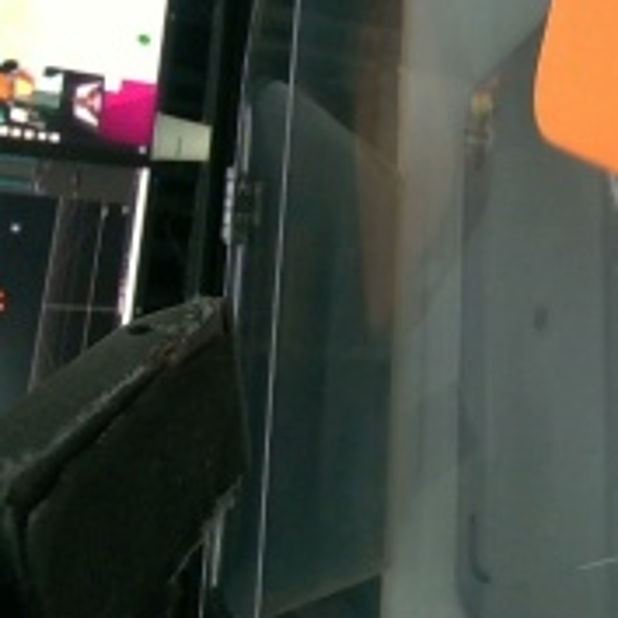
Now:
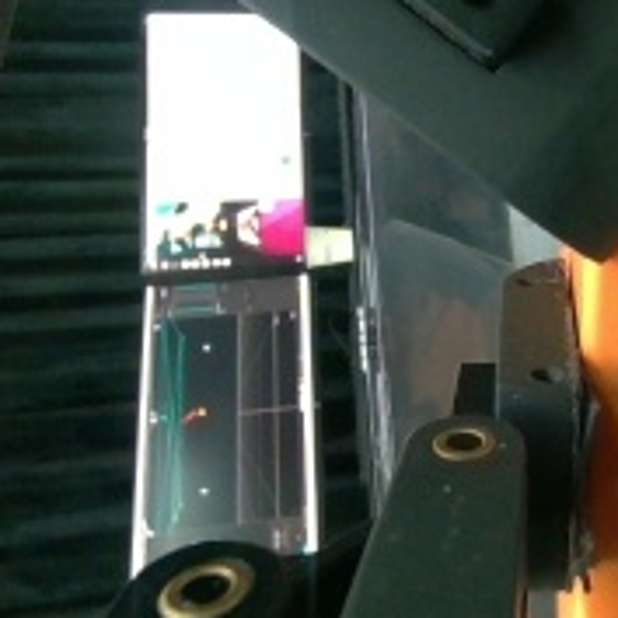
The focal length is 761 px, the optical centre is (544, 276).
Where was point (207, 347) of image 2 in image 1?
[16, 228]
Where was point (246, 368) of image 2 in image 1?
[60, 258]
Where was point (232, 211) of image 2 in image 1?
[70, 82]
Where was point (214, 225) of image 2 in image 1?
[46, 93]
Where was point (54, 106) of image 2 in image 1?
out of view
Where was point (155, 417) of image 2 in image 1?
out of view
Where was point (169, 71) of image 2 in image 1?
out of view
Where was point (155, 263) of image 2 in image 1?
out of view
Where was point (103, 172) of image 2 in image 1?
out of view
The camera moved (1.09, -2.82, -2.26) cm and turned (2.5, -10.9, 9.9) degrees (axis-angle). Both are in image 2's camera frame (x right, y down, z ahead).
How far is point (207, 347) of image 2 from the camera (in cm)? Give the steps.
Same point in image 1: (16, 228)
Lens distortion: too large to triangulate
Estimated depth ~ 160.9 cm
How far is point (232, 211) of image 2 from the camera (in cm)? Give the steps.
Same point in image 1: (70, 82)
Lens distortion: small
With the camera's turn undone = (70, 82) rotated by (-2.5, 10.9, -9.9) degrees = (234, 197)
Disparity in y = 197 - 211 = -14 px
Pixels from centre = 197 - 276 = -79 px
Depth = (focal length * move down - pixels from centre * move ahead) / disparity = (761 * (-2.82) - (-79) * (-2.26)) / (-14) = (-2146.02 - 178.54) / (-14) = -2324.56 / (-14) = 166.0 cm
